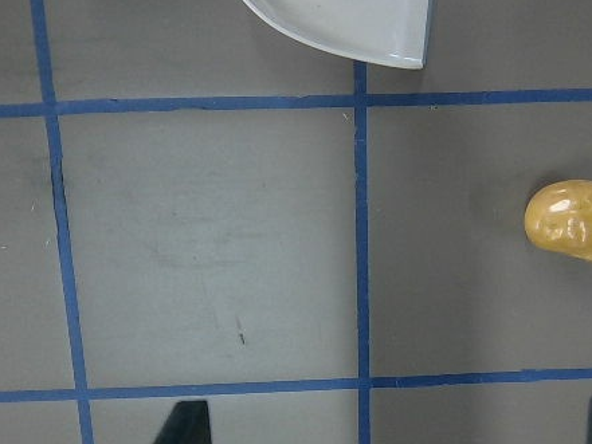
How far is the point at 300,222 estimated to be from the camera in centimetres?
51.1

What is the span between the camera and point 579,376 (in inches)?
20.57

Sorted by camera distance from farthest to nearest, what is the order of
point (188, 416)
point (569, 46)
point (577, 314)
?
point (577, 314) > point (569, 46) > point (188, 416)

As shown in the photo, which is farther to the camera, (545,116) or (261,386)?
(261,386)

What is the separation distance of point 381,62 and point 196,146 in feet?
0.52

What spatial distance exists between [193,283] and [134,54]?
7.26 inches

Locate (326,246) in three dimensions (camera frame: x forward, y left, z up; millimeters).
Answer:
(513, -25, -20)

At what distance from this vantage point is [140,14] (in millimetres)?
491

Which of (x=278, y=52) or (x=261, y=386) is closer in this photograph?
(x=278, y=52)

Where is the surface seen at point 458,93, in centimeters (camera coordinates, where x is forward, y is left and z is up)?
(48.9, -12.8, 10.1)

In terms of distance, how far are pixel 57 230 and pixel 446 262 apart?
316 mm

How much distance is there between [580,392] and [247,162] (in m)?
0.35

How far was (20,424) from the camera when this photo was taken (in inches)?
21.66

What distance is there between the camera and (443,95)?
1.607 feet

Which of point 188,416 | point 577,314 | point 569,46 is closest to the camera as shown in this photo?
point 188,416

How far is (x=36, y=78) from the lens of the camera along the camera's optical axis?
1.649 feet

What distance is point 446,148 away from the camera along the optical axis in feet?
1.63

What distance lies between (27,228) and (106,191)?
2.80 inches

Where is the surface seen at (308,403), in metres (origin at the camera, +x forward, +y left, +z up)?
(0.536, -0.010, -0.156)

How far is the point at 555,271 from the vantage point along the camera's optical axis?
1.669 ft

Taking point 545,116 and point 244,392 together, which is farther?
point 244,392

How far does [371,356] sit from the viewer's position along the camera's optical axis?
52.7cm

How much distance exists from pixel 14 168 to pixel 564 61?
439 mm
